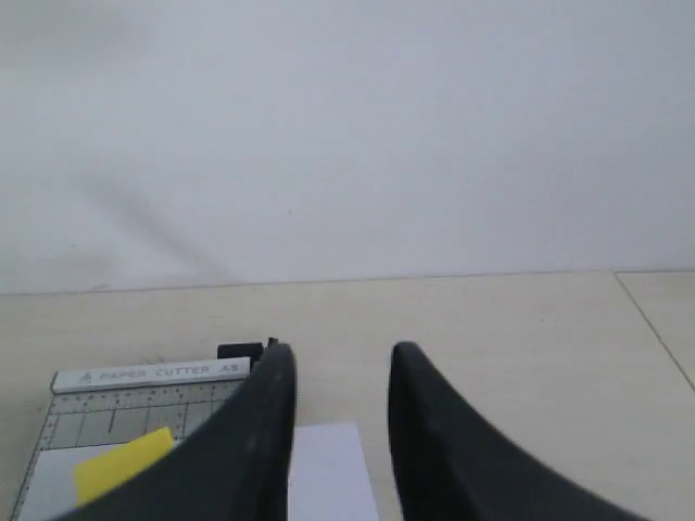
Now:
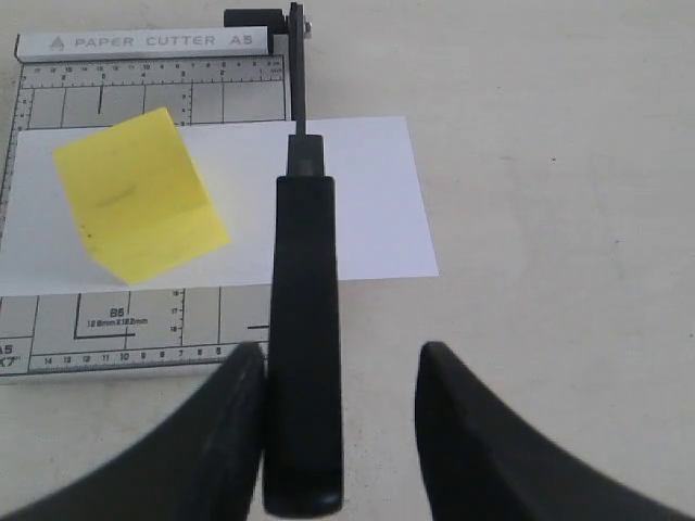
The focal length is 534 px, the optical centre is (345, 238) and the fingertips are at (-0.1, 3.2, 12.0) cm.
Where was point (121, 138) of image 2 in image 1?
[128, 454]
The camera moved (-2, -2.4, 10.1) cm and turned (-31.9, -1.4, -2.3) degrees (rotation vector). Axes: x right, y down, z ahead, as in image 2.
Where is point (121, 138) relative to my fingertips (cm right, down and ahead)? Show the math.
In image 1: (128, 454)
Lens distortion: small
Corrected for the turn = (128, 454) rotated by (31.9, 1.4, 2.3) degrees = (153, 137)
Shift in x = 153 - 121 = 32 px
Pixels from centre = 153 - 345 = -192 px
Depth = (focal length * move right - pixels from centre * move ahead) / shift = (534 * (-2) - (-192) * 10.1) / 32 = (-1068 - (-1939.2)) / 32 = 871.2 / 32 = 27.2 cm
Right of the camera = (x - centre x) * depth / focal length = (121 - 345) * 27.2 / 534 = -11.4 cm
Down from the camera = (y - centre y) * depth / focal length = (138 - 238) * 27.2 / 534 = -5.1 cm
Offset = (right, down, depth) - fingertips = (-11.4, -5.1, 27.2) - (-0.1, 3.2, 12.0) = (-11.3, -8.3, 15.2) cm
Between the fingers? no
